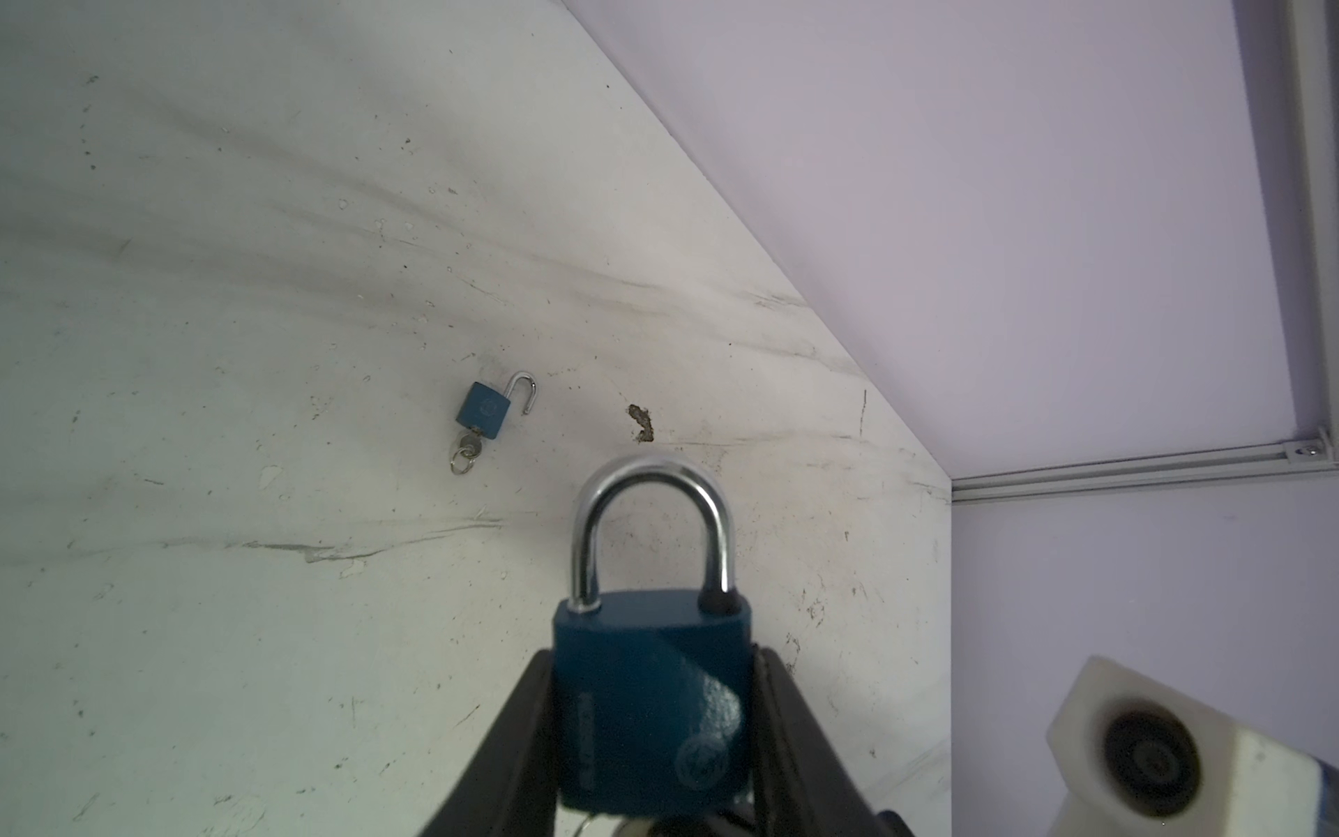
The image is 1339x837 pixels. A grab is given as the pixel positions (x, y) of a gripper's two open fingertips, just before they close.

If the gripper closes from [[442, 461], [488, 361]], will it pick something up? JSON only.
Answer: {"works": true}

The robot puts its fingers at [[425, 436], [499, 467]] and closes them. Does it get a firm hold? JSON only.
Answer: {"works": false, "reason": "slips"}

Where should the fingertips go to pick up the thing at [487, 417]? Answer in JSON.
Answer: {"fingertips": [[443, 394], [515, 430]]}

